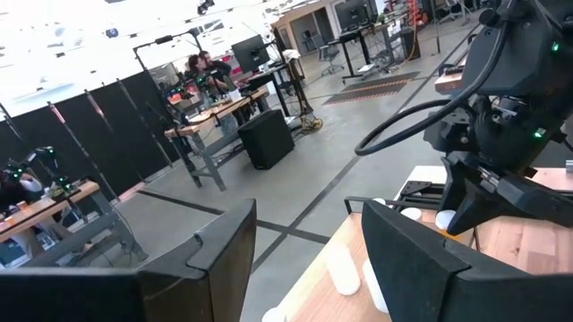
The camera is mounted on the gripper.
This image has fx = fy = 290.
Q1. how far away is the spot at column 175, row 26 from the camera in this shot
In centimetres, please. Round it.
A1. 482 centimeters, roughly.

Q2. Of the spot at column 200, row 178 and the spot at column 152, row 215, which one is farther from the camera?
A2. It's the spot at column 200, row 178.

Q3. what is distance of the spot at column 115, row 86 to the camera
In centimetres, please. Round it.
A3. Looks like 413 centimeters.

